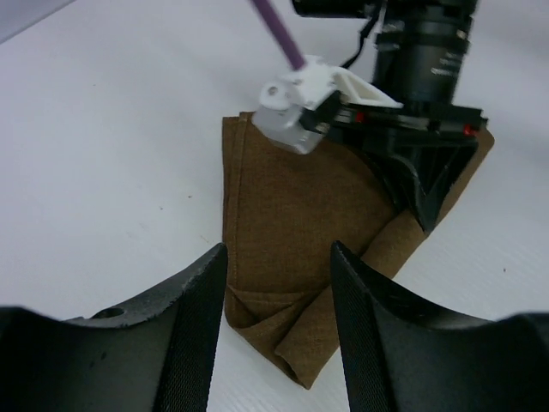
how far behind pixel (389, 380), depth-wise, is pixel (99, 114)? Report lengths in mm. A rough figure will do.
~309 millimeters
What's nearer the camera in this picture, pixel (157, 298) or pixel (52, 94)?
pixel (157, 298)
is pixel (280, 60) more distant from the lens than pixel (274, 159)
yes
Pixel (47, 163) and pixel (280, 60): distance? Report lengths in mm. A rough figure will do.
~281 millimeters
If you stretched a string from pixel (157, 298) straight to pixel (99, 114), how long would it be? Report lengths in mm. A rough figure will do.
~360 millimeters
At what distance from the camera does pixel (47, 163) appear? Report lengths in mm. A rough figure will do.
~355 millimeters
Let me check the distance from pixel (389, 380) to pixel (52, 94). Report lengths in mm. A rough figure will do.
~469 millimeters
